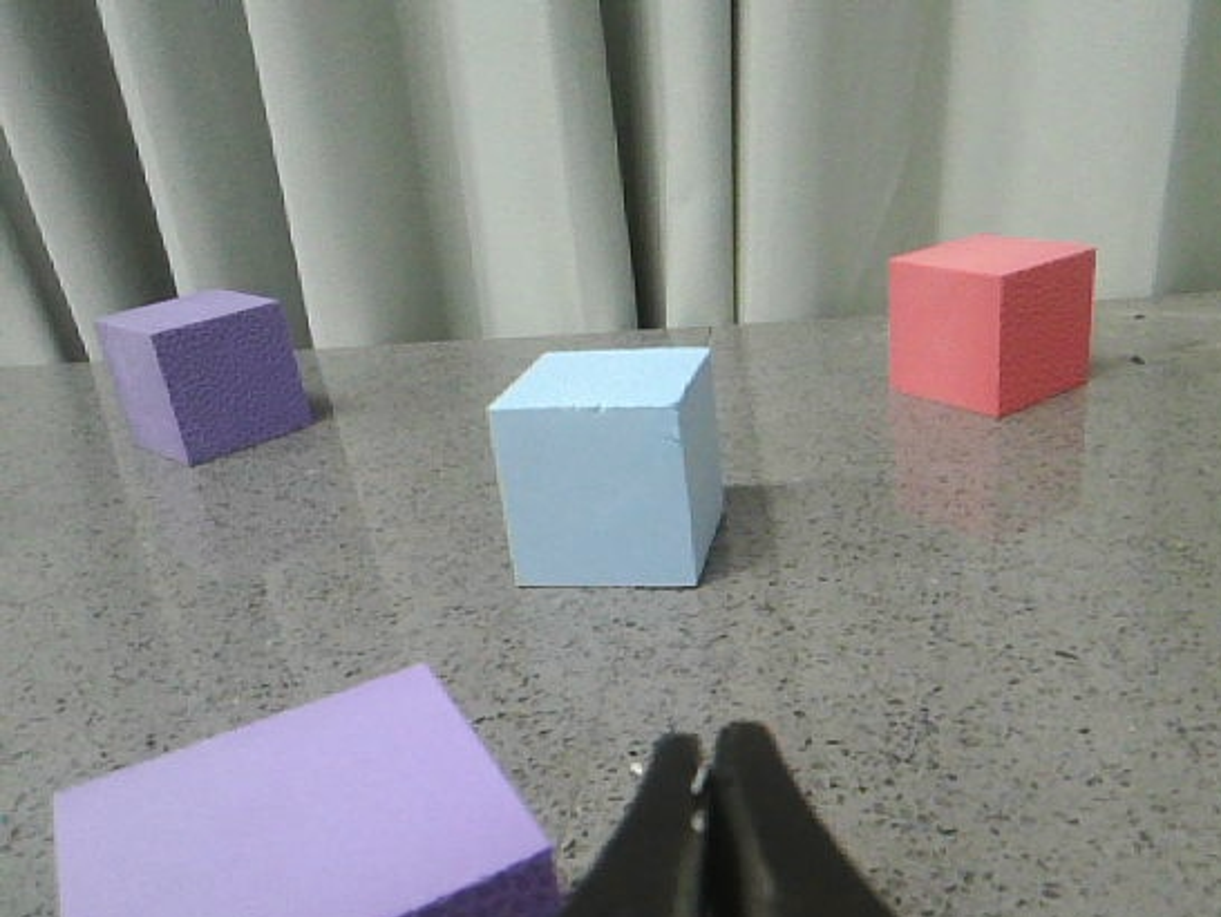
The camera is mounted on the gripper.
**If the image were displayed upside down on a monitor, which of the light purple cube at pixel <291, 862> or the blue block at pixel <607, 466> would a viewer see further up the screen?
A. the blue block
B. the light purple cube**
B

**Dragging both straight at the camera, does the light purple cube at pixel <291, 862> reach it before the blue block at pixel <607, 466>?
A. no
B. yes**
B

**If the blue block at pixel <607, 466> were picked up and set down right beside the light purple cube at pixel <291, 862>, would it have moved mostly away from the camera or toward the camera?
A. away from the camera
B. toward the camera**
B

